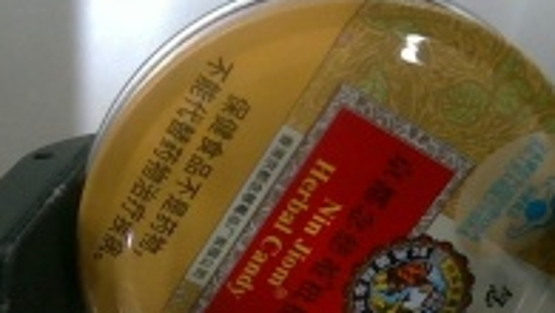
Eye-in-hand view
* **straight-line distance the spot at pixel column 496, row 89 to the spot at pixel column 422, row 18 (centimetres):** 1.3
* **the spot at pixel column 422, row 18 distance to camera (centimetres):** 7.1
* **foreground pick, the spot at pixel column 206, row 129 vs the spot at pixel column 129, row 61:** spot at pixel column 206, row 129
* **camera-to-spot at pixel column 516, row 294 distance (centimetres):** 8.5
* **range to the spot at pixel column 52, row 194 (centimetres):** 7.8
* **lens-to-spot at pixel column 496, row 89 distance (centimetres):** 7.5
